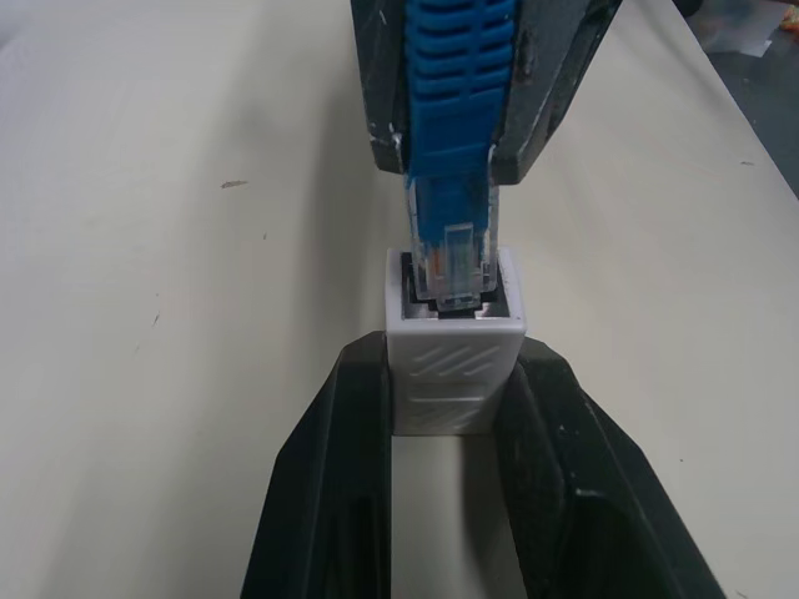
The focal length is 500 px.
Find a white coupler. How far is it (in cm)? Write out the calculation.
Location: (452, 355)
Edges: (387, 343), (523, 340)
Apparent size = √((523 − 387)² + (343 − 340)²) = 136 px
True size ≈ 2.1 cm
Depth = focal length × true size ÷ apparent size = 500 × 2.1 ÷ 136 = 7.7 cm
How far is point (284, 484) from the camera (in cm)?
6.2
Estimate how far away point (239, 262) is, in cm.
12.3
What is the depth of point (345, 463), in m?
0.06
